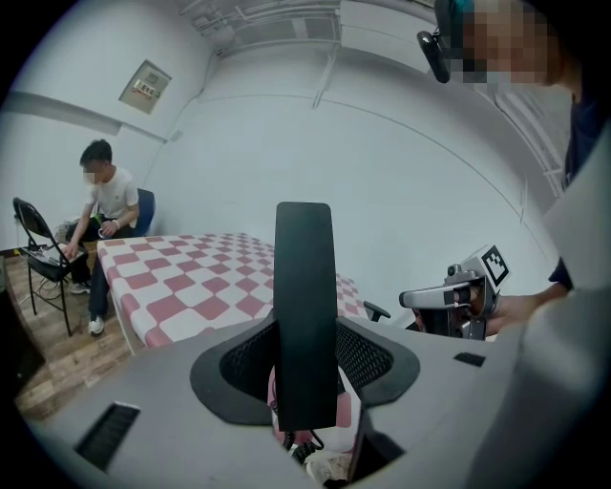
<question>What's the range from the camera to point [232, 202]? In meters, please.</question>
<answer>That's 1.210 meters.</answer>
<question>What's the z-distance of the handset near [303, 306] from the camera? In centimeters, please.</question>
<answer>Around 10.6 centimeters.</answer>
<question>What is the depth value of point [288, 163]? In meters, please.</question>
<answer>I'd estimate 1.077 meters.</answer>
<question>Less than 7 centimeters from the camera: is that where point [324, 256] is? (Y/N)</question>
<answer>N</answer>
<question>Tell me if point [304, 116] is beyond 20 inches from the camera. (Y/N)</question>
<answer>Y</answer>
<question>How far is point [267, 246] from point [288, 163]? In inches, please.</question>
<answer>I get 27.4 inches.</answer>
